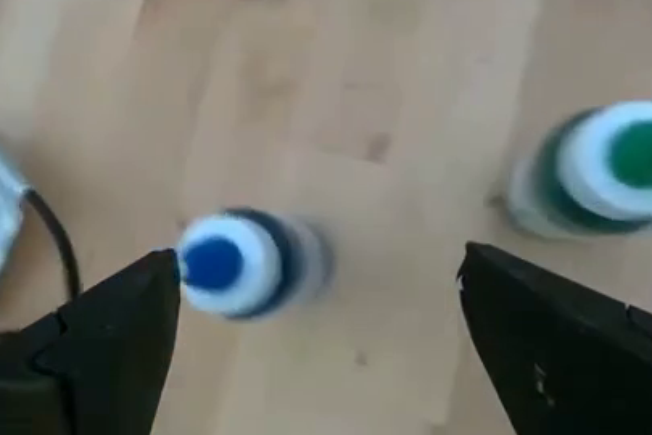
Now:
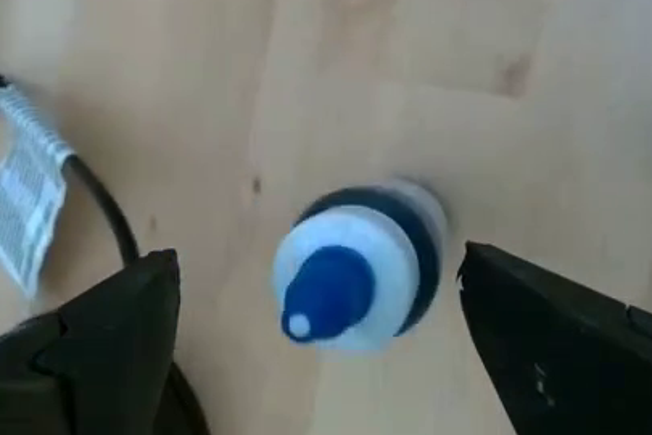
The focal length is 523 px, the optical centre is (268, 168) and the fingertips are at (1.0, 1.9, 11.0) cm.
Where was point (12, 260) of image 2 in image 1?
out of view
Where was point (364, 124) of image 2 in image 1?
[268, 178]
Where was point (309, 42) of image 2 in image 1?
[231, 112]
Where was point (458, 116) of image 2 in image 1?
[337, 175]
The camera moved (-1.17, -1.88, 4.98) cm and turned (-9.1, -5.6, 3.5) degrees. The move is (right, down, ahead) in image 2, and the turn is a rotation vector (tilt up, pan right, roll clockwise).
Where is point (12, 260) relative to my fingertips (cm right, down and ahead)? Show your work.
Match in image 1: out of view, so can't triangulate
Depth by eye ≈ 24.0 cm
Right of the camera ≈ -11.9 cm
Down from the camera ≈ 4.2 cm
Offset = (right, down, depth) - fingertips = (-11.9, 4.2, 24.0) - (1.0, 1.9, 11.0) = (-12.9, 2.3, 13.0) cm
Between the fingers? no
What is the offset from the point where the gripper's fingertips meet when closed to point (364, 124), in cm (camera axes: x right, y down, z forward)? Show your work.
Match in image 1: (268, 178)
Lens distortion: small
With the camera's turn undone = (268, 178) rotated by (9.1, 5.6, -3.5) degrees = (318, 93)
Parallax in x = 318 - 364 = -46 px
Pixels from centre = 318 - 268 = 50 px
Depth = (focal length · move right - pixels from centre · move ahead) / parallax = (523 · (-1.17) - 50 · 4.98) / (-46) = (-611.91 - 249) / (-46) = -860.91 / (-46) = 18.7 cm
Right of the camera = (x - centre x) · depth / focal length = (364 - 268) · 18.7 / 523 = 3.4 cm
Down from the camera = (y - centre y) · depth / focal length = (124 - 168) · 18.7 / 523 = -1.6 cm
Offset = (right, down, depth) - fingertips = (3.4, -1.6, 18.7) - (1.0, 1.9, 11.0) = (2.4, -3.5, 7.7) cm
Between the fingers? no
